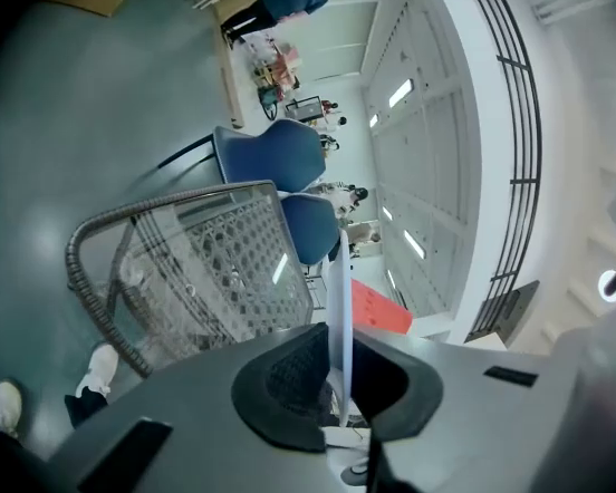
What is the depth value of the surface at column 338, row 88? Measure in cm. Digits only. 448.5
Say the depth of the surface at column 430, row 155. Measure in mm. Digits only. 2247
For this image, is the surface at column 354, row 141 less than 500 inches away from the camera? yes
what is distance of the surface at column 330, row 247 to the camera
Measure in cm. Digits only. 102.0
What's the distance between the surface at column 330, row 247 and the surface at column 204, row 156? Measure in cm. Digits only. 108.5
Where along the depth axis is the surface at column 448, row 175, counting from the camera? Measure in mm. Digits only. 1955
